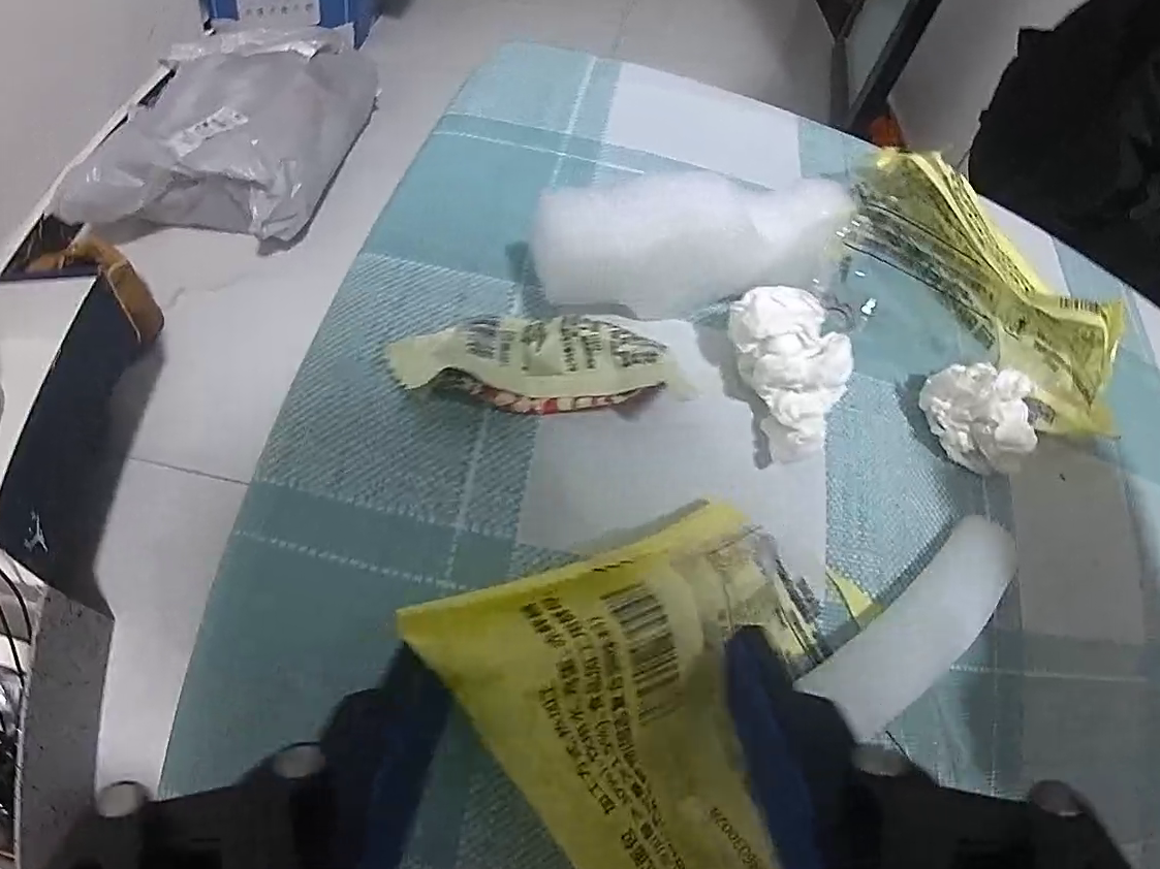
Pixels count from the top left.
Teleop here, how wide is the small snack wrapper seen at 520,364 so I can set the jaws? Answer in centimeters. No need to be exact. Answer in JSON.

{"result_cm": 2}

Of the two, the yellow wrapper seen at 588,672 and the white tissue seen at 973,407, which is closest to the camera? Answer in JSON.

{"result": "yellow wrapper"}

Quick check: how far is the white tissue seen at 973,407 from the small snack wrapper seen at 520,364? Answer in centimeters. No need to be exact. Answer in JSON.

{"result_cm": 12}

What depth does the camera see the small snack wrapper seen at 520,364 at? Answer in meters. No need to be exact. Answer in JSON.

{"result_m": 0.14}

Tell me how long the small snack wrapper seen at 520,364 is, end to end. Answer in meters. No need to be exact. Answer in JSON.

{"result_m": 0.07}

